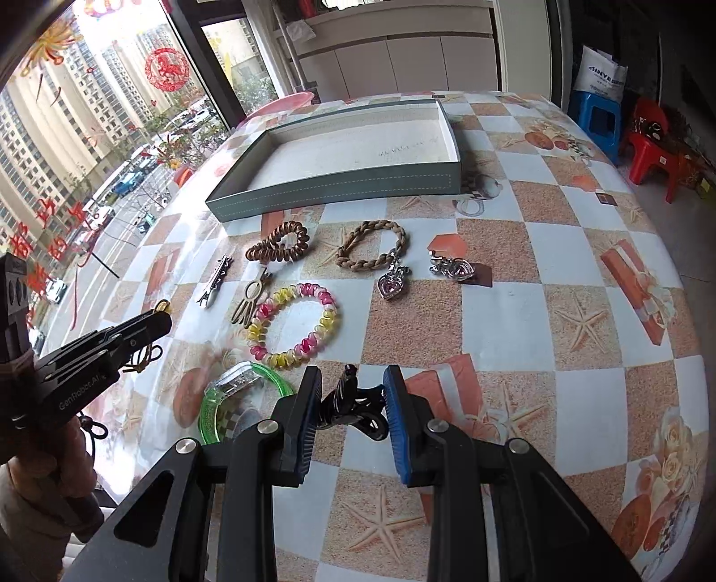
What is the true 3D distance from the silver hair clip located at x=215, y=282 to the beige clip located at x=251, y=298? Roughly is fine. -> 58 millimetres
Check which of the empty grey-green box located at x=340, y=190 and the spot at pixel x=309, y=114 is farther from the camera. -> the spot at pixel x=309, y=114
Which is the more faraway one, the spot at pixel x=307, y=71 or the silver hair clip located at x=215, y=282? -> the spot at pixel x=307, y=71
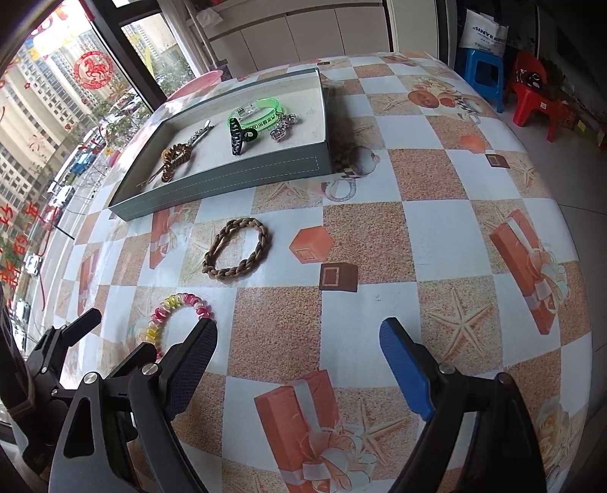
What is the true 3D distance from the spot at pixel x=359, y=87 to the spot at pixel x=240, y=413? Roughly is fine. -> 399 millimetres
Check which of the spot at pixel x=479, y=166 and the spot at pixel x=209, y=160 is farther from the camera. -> the spot at pixel x=209, y=160
Which is the more faraway one, the spot at pixel x=240, y=413 or the spot at pixel x=174, y=278? -> the spot at pixel x=174, y=278
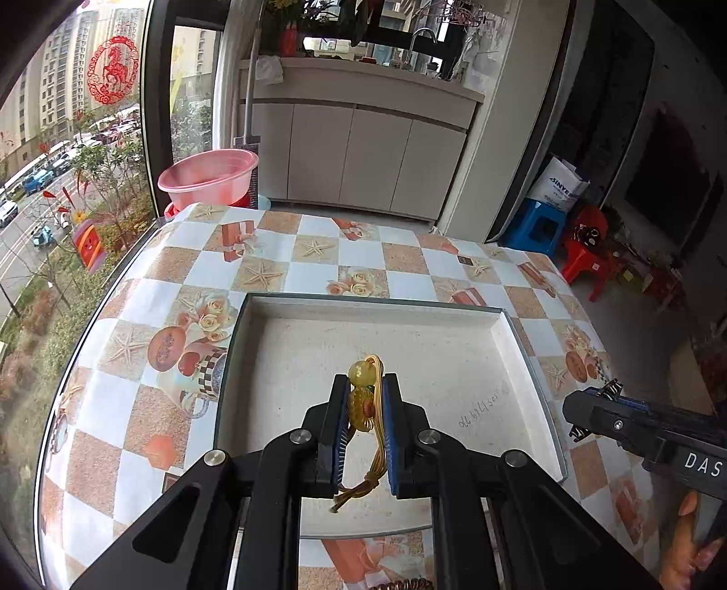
What is the true 3D distance from the shallow grey-green tray located at x=364, y=304 to the spot at pixel x=322, y=513? Roughly is fine. -> 197 millimetres
Check which of the spot at pixel x=338, y=525 and the shallow grey-green tray located at x=364, y=304 is farther from the camera. -> the shallow grey-green tray located at x=364, y=304
Which is the more faraway one, the spot at pixel x=322, y=513 or the spot at pixel x=418, y=208? -> the spot at pixel x=418, y=208
